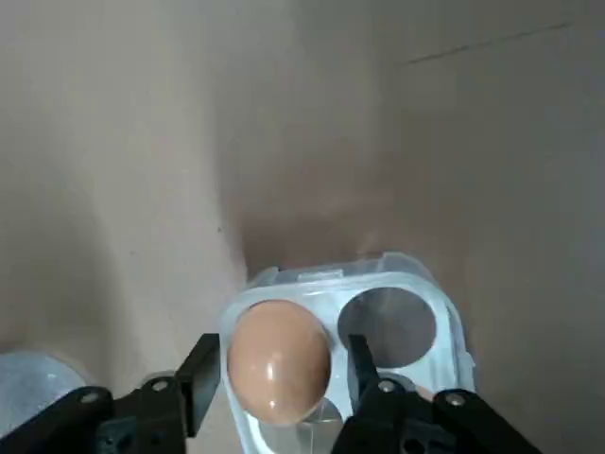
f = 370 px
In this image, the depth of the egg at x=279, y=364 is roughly 5in.
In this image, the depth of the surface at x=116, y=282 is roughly 8in.
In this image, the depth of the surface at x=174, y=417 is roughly 3in.
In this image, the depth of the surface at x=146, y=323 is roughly 8in.
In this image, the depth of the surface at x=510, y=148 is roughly 6in.
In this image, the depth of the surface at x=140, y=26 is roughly 7in.
